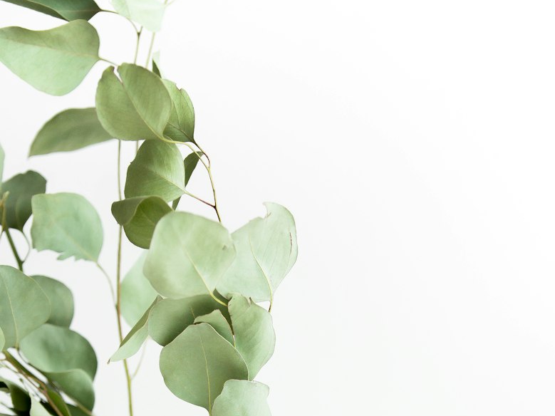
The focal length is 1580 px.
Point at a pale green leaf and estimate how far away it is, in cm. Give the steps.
Pixel: (262, 255)
Endpoints: (243, 293), (284, 208)
Apparent span = √((284 − 243)² + (293 − 208)²) = 94 px
Actual span ≈ 5.7 cm
Depth = focal length × actual span ÷ apparent span = 1580 × 5.7 ÷ 94 = 95.8 cm
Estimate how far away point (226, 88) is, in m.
1.285
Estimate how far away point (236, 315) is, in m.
0.955
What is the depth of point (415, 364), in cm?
132.1
